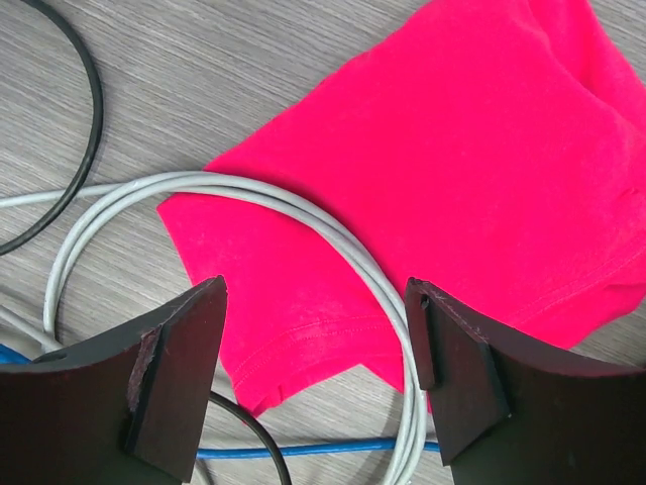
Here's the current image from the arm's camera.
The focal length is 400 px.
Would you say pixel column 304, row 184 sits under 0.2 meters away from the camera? no
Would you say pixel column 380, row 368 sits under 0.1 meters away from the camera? no
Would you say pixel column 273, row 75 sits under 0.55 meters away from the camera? yes
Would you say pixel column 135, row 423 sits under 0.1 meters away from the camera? yes
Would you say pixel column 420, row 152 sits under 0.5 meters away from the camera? yes
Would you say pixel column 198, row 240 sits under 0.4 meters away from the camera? yes
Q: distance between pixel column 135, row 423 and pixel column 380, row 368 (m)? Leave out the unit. 0.200
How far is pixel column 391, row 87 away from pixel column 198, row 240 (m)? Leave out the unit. 0.149
